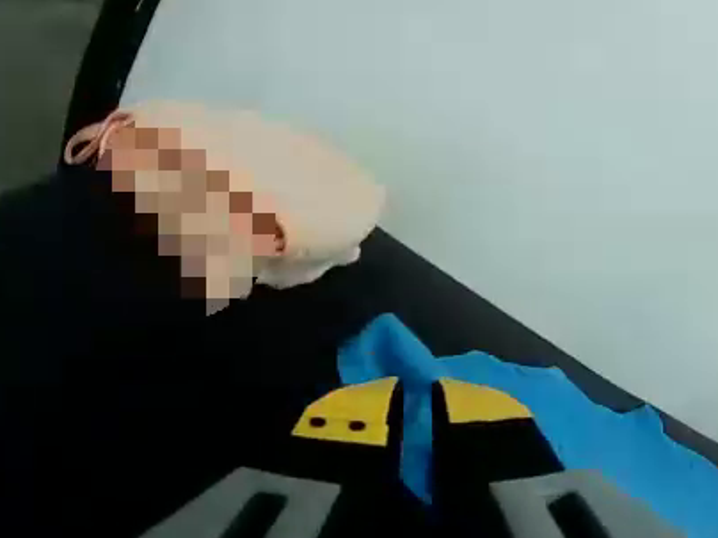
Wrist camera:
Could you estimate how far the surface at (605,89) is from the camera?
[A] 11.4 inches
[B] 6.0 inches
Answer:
[A]
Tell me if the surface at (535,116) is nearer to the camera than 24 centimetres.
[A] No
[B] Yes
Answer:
[A]
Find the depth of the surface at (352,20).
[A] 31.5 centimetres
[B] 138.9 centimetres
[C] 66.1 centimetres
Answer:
[A]
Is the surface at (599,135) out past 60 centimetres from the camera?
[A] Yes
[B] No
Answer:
[B]
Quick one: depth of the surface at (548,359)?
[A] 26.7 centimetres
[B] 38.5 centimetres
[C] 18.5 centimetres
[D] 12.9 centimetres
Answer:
[B]
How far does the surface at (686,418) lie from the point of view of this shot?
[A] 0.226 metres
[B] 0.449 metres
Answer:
[B]
